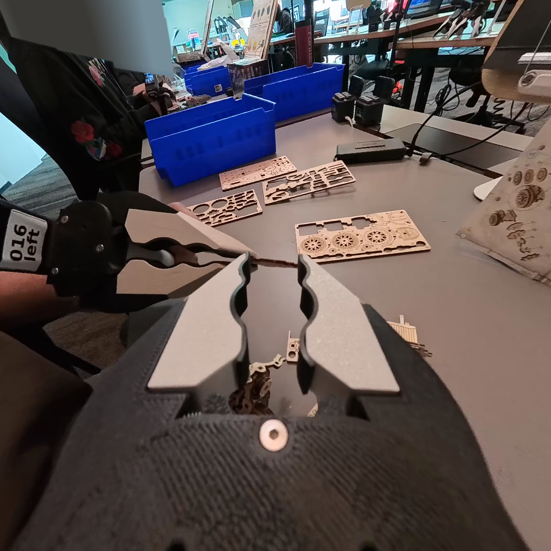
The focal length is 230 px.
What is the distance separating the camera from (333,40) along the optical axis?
2205mm

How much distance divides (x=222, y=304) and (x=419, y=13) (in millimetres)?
3414

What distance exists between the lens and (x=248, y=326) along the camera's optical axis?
0.256m

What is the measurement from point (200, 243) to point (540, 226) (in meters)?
0.323

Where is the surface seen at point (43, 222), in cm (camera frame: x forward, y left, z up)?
(17.1, 17.1, 3.9)

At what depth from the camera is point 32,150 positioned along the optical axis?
376.0 cm

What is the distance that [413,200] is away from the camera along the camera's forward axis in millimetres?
365

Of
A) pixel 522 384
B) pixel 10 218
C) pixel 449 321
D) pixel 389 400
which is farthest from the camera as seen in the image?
pixel 449 321

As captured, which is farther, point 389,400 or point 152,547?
point 389,400

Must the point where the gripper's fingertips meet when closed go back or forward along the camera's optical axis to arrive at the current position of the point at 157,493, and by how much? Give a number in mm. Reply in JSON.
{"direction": "back", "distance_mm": 111}

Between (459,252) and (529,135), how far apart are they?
2.552 metres

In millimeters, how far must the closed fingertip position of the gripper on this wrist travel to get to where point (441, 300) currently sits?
199

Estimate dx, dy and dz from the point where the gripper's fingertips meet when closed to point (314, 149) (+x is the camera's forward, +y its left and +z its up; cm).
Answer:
(41.2, -9.4, 29.4)

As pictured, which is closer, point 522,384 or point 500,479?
point 500,479

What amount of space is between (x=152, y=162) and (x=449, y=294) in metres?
0.785

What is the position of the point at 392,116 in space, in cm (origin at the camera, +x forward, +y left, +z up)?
(63.5, -32.0, 43.7)

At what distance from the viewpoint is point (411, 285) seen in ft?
0.849

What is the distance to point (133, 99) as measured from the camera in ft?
3.058

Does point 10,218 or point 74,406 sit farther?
point 74,406

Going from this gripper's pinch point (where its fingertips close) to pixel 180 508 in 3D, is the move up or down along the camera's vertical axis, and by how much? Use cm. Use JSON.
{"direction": "down", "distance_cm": 5.5}

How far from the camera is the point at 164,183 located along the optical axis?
56.3cm

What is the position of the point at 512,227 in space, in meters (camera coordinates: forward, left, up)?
(0.245, -0.250, 0.051)

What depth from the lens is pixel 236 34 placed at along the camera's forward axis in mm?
4740

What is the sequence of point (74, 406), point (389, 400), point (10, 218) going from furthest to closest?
point (74, 406) > point (10, 218) > point (389, 400)

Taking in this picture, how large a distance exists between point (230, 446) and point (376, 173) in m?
0.495

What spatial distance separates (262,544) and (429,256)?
0.319 meters

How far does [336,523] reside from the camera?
3.9 centimetres
